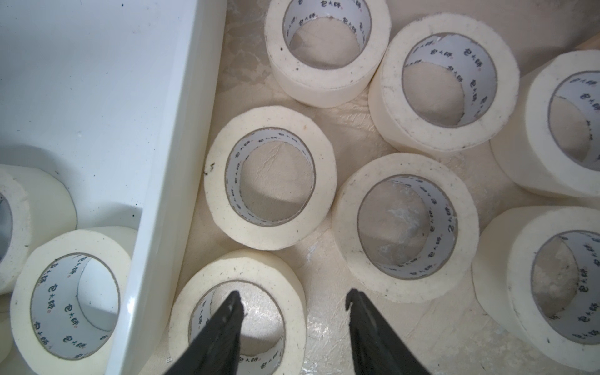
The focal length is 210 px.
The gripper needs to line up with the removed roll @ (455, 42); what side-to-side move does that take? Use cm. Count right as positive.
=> +14.4
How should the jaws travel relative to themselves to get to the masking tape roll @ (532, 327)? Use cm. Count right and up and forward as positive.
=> +18.3, -7.7, +3.9
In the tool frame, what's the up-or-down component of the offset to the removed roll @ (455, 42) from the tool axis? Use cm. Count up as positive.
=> +11.1
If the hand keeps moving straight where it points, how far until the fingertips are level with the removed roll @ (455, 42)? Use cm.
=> 16.6
